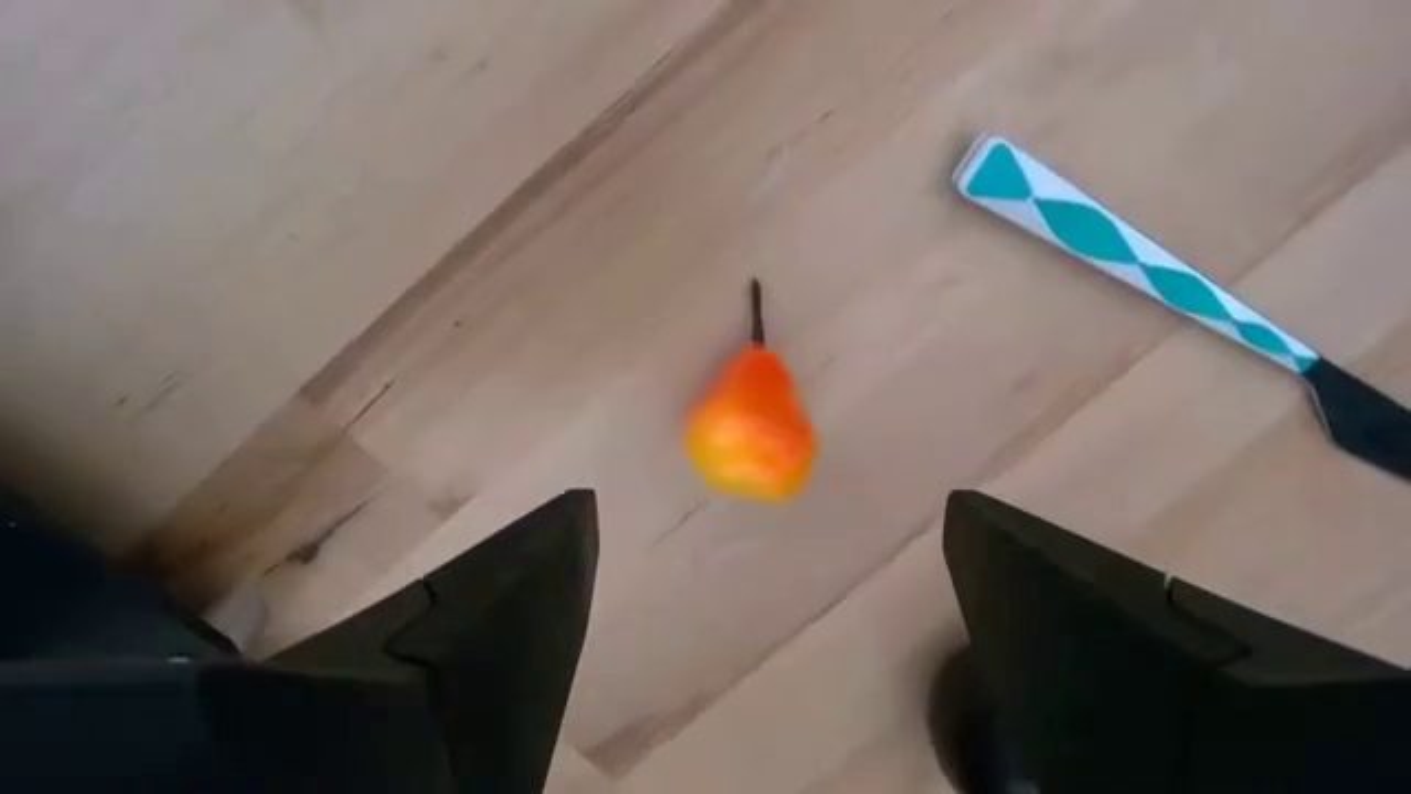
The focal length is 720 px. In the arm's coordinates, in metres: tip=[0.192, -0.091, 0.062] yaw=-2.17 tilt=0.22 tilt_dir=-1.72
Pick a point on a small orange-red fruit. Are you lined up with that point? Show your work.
Small orange-red fruit: at (750, 433)
Going straight down, the gripper lands at: (722, 447)
Error right in the image ~ 0.006 m
Error up in the image ~ 0.003 m
Image right, in the arm's axes = (cos(yaw), sin(yaw)) = (cos(-2.17), sin(-2.17)) = (-0.564, -0.826)
Image up, in the arm's axes = (-sin(yaw), cos(yaw)) = (0.826, -0.564)
Move = error right * image right + error up * image up = 0.006 * (-0.564, -0.826) + 0.003 * (0.826, -0.564) = (-0.001, -0.007) m
New position = tip + move = (0.192, -0.091) + (-0.001, -0.007) = (0.191, -0.098) m
Length of the move = sqrt((-0.001)**2 + (-0.007)**2) = 0.007 m
Lined up (within 0.02 m)? 0.007 < 0.02, so yes
